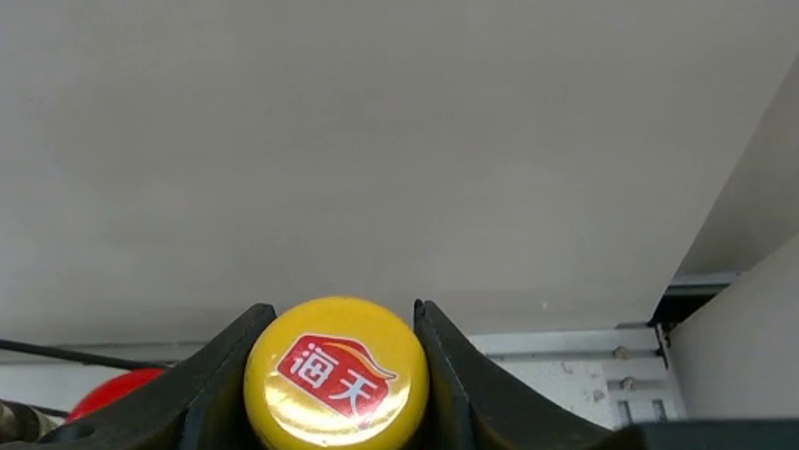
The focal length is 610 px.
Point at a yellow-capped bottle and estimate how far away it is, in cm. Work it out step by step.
Pixel: (336, 378)
Endpoints: (266, 448), (416, 448)
Size in the image = 416 - 266 = 150 px
Physical size: about 2.6 cm
Depth = focal length * physical size / size in the image = 610 * 2.6 / 150 = 10.6 cm
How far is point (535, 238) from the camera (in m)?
0.461
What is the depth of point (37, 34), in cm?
33.0
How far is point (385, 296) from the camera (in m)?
0.528
